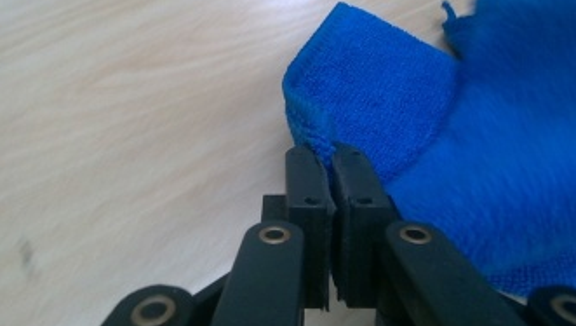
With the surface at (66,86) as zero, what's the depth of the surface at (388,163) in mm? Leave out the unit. -32
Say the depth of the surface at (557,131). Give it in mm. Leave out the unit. 137
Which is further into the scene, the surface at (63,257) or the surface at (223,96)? surface at (223,96)
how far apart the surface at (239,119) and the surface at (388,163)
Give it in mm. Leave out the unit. 64
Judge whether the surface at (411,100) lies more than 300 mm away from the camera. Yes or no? no
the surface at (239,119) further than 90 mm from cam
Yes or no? yes
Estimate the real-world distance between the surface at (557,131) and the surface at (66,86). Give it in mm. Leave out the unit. 203
